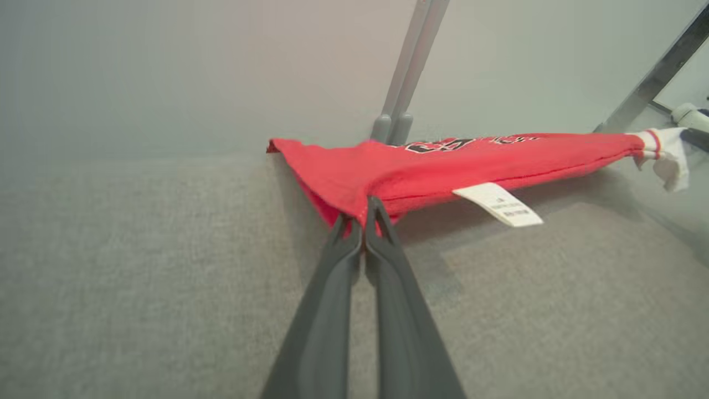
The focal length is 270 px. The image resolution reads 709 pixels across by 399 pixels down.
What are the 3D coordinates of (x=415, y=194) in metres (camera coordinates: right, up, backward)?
(0.038, -0.003, -0.164)

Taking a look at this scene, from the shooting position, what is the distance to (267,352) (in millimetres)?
111

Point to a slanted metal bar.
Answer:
(653, 77)

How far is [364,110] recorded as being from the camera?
55.0 cm

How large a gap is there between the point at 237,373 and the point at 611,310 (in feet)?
0.73

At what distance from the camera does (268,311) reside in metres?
0.12

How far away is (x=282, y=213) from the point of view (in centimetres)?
17.1

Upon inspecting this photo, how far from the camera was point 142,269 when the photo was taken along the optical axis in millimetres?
126

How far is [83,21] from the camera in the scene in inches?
12.36

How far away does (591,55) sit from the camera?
0.67 m

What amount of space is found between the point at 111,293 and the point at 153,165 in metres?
0.10

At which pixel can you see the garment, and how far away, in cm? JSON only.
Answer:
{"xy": [443, 160], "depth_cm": 18.7}

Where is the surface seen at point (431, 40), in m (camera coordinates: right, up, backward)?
(0.147, 0.281, -0.501)

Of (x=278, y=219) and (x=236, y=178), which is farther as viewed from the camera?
(x=236, y=178)

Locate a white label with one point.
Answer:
(498, 205)

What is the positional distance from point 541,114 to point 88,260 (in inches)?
37.73

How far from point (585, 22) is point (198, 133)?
0.86m

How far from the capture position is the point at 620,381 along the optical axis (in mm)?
132

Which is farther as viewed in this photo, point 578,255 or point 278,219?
point 578,255
